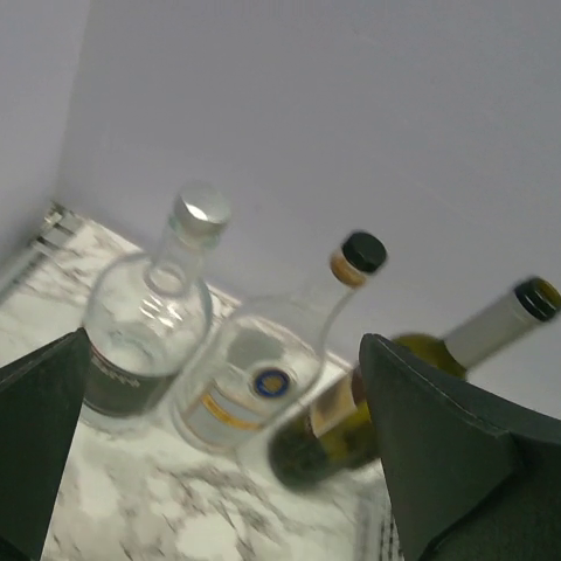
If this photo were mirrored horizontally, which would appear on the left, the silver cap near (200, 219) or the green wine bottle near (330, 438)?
the green wine bottle
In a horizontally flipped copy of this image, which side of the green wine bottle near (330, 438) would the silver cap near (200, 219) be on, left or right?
right
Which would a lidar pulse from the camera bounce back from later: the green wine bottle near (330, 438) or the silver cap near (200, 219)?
the green wine bottle
